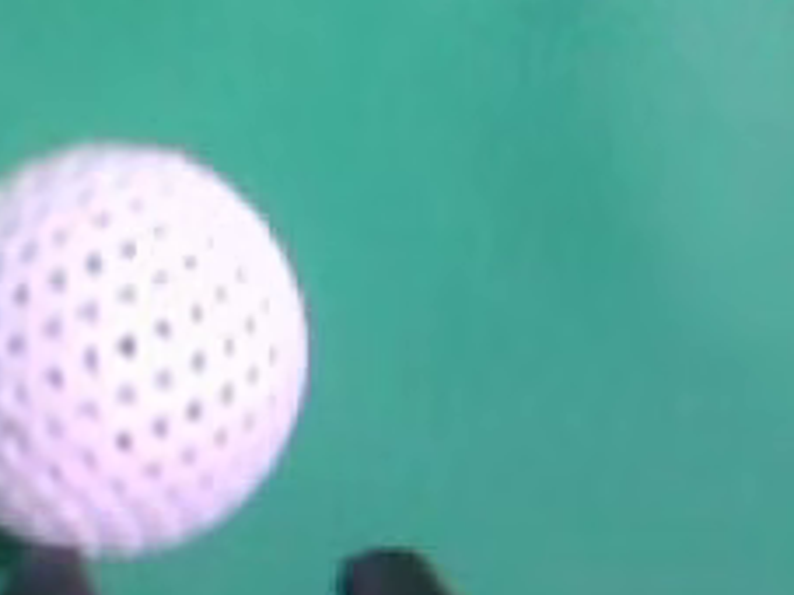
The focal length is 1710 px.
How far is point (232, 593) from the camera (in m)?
0.202
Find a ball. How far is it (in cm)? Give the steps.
Position in the image: (110, 313)
Edge pixels: (106, 145), (106, 554)
Span in pixels = 554 - 145 = 409 px
Real span ~ 4.0 cm
Depth = focal length * real span / span in pixels = 1710 * 4.0 / 409 = 16.7 cm
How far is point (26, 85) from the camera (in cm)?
19.3
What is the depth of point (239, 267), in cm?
16.4
